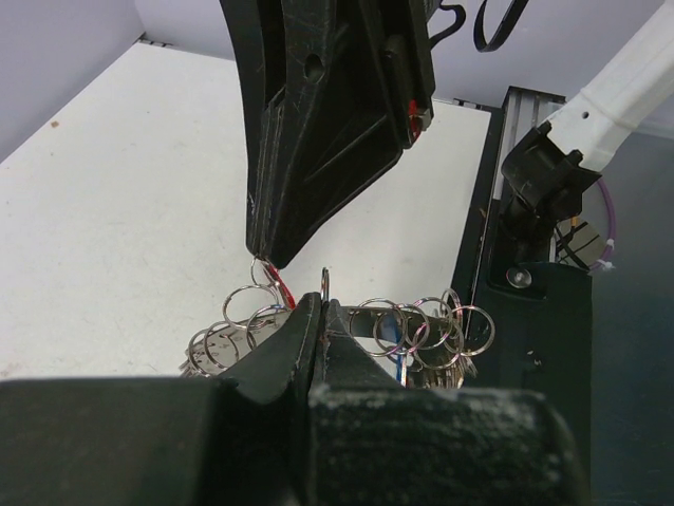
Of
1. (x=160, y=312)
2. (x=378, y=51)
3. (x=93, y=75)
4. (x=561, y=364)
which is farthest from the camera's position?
(x=93, y=75)

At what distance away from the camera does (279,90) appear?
6.53 inches

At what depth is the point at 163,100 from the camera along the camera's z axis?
722 millimetres

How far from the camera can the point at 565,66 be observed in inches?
26.08

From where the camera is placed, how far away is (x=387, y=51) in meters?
0.160

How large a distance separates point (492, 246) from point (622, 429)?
0.787 feet

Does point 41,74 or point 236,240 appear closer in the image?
point 236,240

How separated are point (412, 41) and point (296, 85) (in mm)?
51

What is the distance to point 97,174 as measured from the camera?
0.622 metres

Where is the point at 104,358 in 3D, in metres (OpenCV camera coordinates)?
(-0.262, 0.119, 0.461)

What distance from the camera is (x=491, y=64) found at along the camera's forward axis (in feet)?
2.292

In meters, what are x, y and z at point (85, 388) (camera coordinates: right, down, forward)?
(-0.021, 0.011, 0.033)

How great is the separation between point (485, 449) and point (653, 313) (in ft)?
1.920

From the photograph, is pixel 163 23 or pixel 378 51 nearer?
pixel 378 51

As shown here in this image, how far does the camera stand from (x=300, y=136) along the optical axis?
15.7 cm

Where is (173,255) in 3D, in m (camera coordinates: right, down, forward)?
(-0.212, 0.003, 0.539)

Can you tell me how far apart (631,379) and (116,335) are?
576 mm

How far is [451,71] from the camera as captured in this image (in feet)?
2.389

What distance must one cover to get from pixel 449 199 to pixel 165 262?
395mm

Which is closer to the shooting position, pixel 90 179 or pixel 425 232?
pixel 425 232

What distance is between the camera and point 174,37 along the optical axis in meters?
0.856

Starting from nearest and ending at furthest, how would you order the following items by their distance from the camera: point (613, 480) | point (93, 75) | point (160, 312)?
point (613, 480) → point (160, 312) → point (93, 75)

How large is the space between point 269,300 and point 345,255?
0.371 feet
